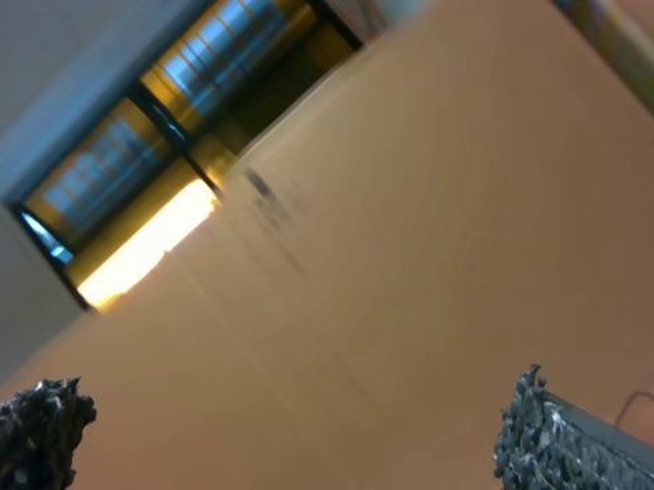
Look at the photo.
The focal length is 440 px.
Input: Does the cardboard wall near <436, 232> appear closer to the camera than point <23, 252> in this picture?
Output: Yes.
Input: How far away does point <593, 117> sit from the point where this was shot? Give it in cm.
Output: 77.3 centimetres.
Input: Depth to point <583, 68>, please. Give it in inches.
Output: 30.4 inches.
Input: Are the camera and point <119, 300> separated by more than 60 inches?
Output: No.
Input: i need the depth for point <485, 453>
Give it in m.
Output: 0.822 metres.
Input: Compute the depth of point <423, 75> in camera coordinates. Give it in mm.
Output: 815 millimetres.
